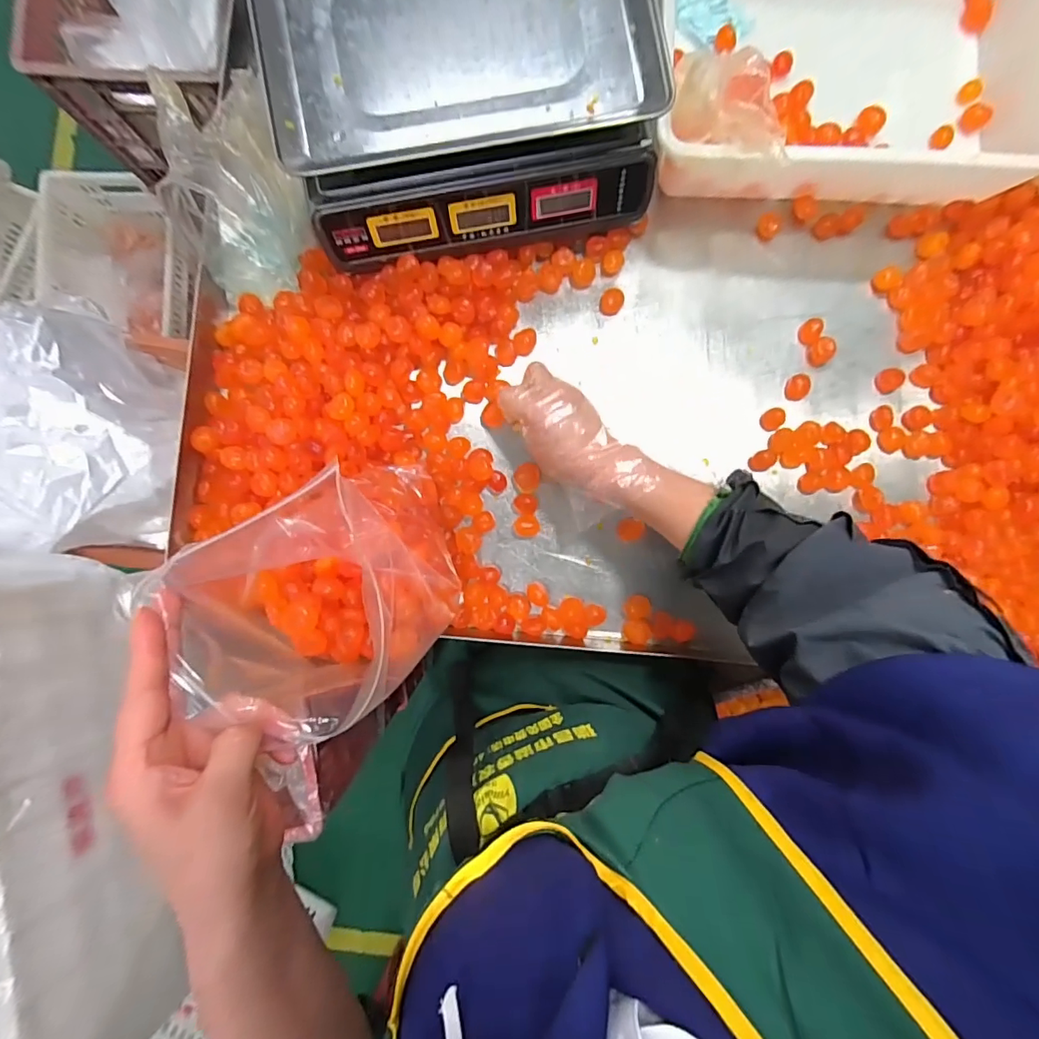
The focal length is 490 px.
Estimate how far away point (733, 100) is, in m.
0.401
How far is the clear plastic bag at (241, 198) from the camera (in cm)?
49.0
